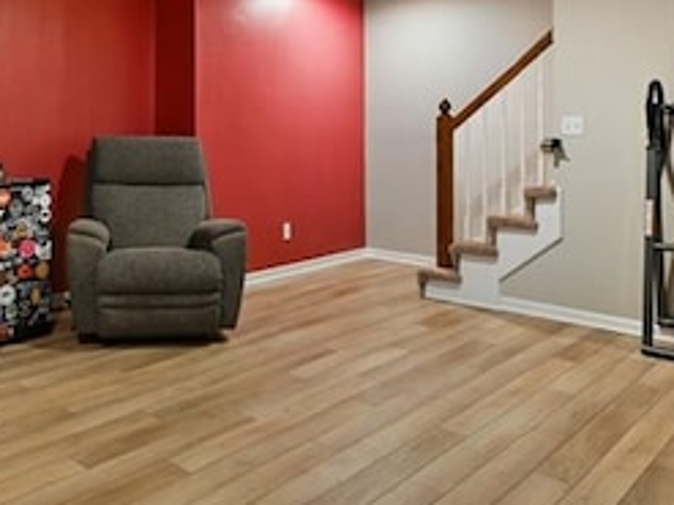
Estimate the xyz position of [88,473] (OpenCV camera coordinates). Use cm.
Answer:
(-92, 80, 260)

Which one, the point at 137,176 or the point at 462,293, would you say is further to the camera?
the point at 462,293

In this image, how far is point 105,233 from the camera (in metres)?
4.08

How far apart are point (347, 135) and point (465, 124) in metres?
1.29

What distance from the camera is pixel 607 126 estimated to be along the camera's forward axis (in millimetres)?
4916

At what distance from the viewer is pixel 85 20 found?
15.3 feet

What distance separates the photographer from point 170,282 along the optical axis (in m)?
3.99

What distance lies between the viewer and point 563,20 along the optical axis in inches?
194

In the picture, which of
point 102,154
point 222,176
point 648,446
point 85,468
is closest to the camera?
point 85,468

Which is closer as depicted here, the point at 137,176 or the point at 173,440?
the point at 173,440

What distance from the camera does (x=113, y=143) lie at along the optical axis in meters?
4.47

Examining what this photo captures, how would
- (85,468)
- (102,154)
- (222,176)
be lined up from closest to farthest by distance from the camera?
1. (85,468)
2. (102,154)
3. (222,176)

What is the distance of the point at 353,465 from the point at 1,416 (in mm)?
1476

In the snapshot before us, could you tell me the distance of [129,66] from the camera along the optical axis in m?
5.05

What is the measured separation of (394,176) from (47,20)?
355cm

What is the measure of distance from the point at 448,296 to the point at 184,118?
2.29m

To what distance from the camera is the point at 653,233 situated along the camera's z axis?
463 cm

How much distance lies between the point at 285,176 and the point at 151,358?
2.53m

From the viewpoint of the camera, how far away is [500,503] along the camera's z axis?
2.76 m

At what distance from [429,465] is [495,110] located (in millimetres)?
3456

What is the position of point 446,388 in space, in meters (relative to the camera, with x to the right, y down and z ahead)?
(0.46, 0.62, 3.81)

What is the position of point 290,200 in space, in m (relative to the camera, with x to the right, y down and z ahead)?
(-0.44, -0.46, 6.11)
